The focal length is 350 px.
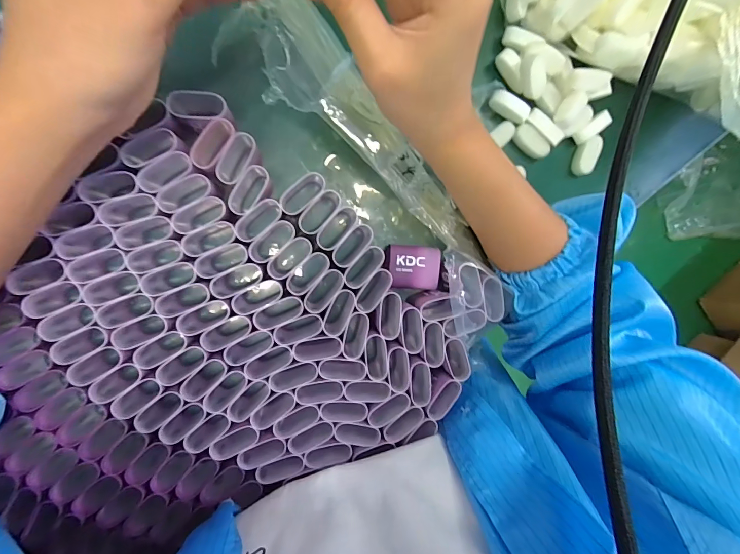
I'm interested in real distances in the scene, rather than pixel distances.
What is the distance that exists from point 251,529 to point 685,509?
0.748ft

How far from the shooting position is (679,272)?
1214 mm

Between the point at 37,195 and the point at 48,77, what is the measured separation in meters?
0.058

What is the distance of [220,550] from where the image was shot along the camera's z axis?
18.5cm

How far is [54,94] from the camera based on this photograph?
0.140 m

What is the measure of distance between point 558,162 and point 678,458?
9.49 inches

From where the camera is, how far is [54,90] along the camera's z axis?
0.139 m

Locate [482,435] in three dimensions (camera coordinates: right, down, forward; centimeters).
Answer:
(7.6, 10.7, 24.1)

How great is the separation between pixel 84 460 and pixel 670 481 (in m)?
0.345

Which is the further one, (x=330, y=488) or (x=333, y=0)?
(x=330, y=488)

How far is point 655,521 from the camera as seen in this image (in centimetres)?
17.5

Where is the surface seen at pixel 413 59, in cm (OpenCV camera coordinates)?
(2.1, -10.3, 16.8)

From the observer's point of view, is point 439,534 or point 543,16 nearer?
point 439,534

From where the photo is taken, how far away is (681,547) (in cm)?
16.3

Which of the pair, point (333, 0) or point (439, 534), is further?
point (439, 534)

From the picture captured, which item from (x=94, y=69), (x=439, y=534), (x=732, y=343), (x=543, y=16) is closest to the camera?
(x=94, y=69)

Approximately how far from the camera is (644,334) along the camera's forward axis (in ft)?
0.869

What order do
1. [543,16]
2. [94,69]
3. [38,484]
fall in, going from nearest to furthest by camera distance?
[94,69] → [38,484] → [543,16]

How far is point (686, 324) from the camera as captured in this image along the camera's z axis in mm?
1271

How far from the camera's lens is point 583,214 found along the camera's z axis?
285mm

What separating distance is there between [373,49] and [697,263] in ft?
4.913

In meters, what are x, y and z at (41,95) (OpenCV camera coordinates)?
(-0.130, -0.072, 0.139)
